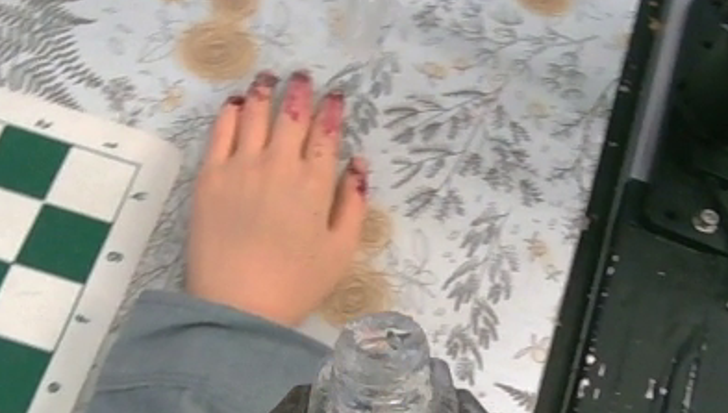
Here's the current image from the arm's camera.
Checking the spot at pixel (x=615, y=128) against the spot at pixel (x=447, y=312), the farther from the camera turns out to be the spot at pixel (x=615, y=128).
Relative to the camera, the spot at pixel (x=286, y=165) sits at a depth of 41.1 cm.
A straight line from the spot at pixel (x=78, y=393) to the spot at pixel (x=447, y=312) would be 18.9 cm long.
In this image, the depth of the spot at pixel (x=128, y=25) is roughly 48.6 cm.
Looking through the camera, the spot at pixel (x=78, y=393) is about 37.4 cm away.
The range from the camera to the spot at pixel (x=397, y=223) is 44.5 cm.
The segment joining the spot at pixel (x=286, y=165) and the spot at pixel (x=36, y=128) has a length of 14.2 cm.
